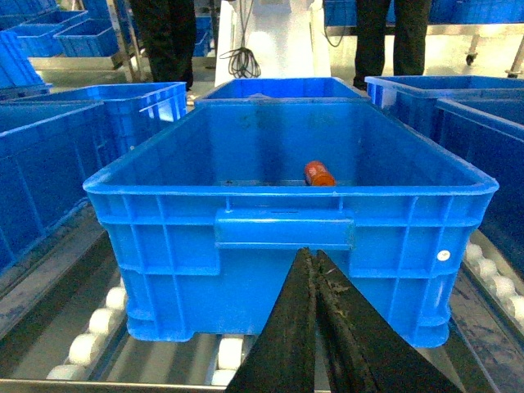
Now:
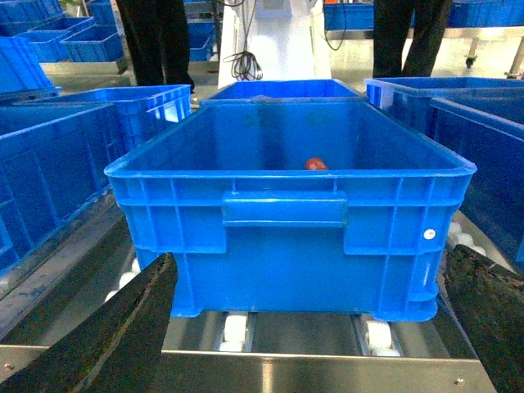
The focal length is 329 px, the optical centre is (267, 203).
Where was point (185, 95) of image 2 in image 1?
[180, 93]
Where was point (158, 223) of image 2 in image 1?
[144, 242]
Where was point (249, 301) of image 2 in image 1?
[245, 324]
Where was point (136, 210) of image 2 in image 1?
[119, 229]
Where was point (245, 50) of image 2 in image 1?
[242, 46]
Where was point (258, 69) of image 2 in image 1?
[256, 66]
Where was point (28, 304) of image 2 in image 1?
[3, 327]
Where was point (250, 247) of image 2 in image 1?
[246, 269]
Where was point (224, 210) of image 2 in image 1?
[217, 231]
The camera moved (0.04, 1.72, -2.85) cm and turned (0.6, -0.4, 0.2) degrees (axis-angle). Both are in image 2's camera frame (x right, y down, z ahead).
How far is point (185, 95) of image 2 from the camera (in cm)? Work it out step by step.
Same point in image 1: (180, 93)
Lens distortion: small
With the camera's turn undone = (180, 93) rotated by (-0.6, 0.4, -0.2) degrees = (182, 97)
Disparity in x = 182 − 185 = -3 px, too small to triangulate
Estimated depth ≈ 103.4 cm
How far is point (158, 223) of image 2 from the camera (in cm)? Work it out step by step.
Same point in image 1: (144, 242)
Lens distortion: small
With the camera's turn undone = (144, 242) rotated by (-0.6, 0.4, -0.2) degrees = (147, 246)
Disparity in y = 246 − 223 = 23 px
Pixels from centre = 246 − 203 = 43 px
Depth = (focal length × move down − pixels from centre × move ahead) ÷ disparity = (329 × 1.72 − 43 × (-2.85)) ÷ 23 = (565.88 − (-122.55)) ÷ 23 = 688.43 ÷ 23 = 29.9 cm
